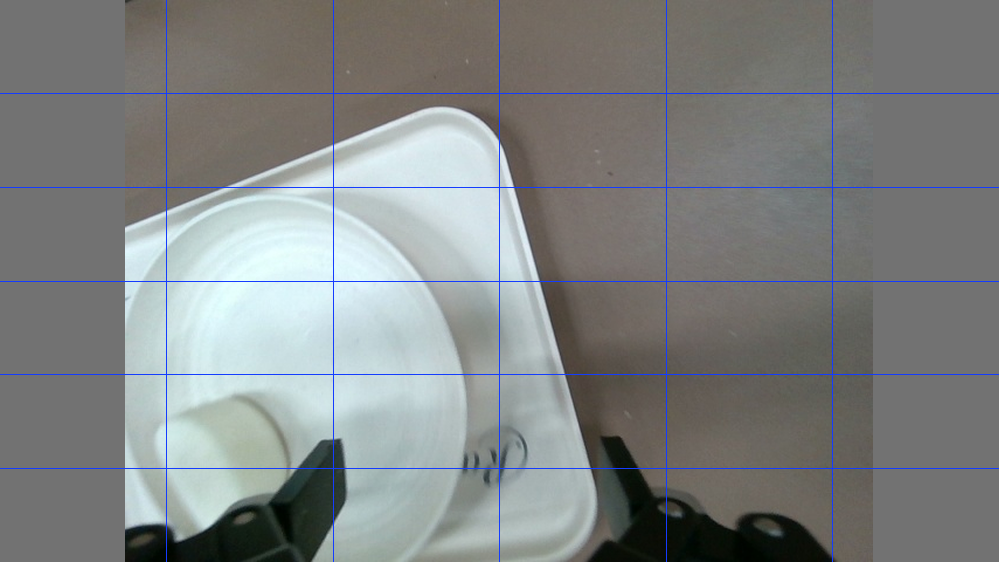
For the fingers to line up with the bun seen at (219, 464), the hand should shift 143mm left.
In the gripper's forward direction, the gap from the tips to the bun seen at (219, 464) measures 78mm.
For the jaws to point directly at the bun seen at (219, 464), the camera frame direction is down.
